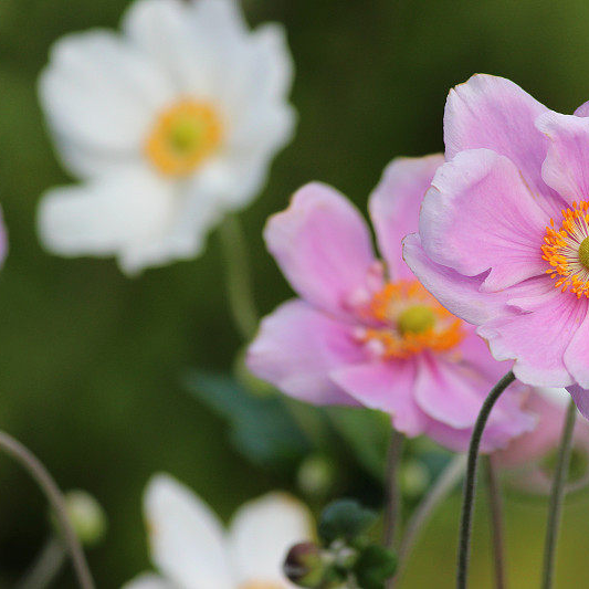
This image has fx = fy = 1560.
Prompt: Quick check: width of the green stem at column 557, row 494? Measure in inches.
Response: 0.1

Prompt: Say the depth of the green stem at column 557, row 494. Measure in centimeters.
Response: 28.1

